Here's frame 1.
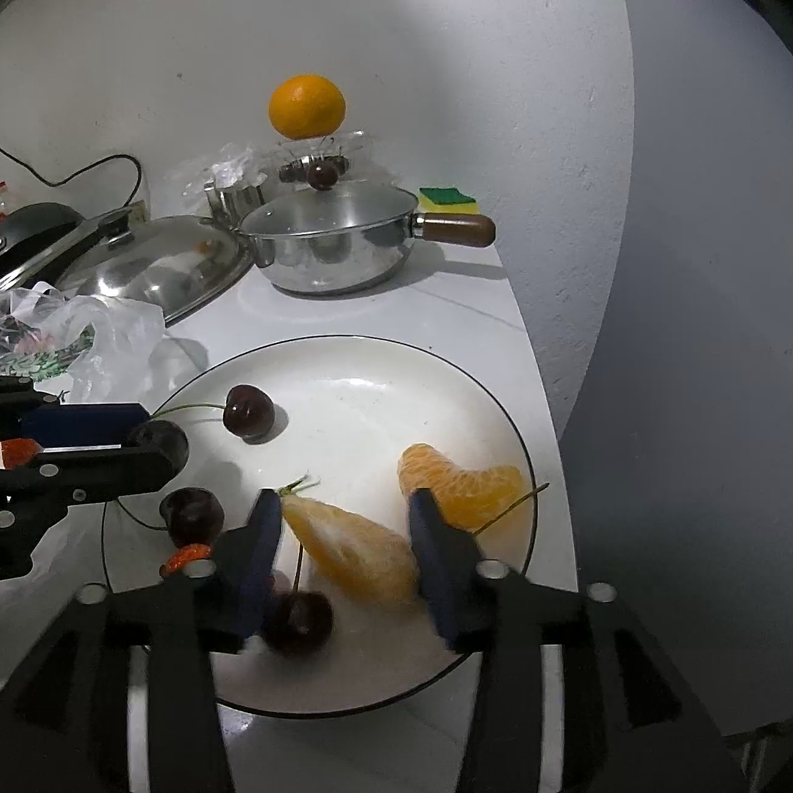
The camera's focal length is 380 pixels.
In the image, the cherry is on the left.
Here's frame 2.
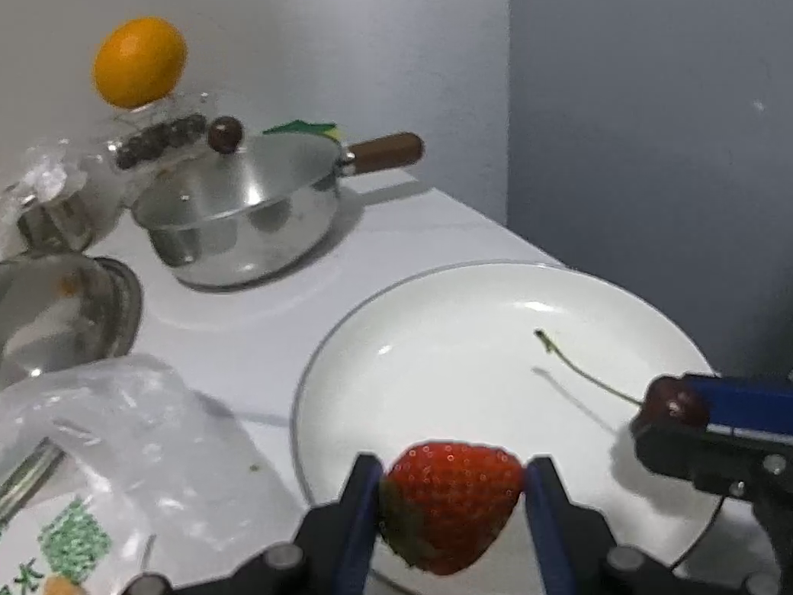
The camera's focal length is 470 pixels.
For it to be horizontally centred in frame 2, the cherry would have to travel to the left.
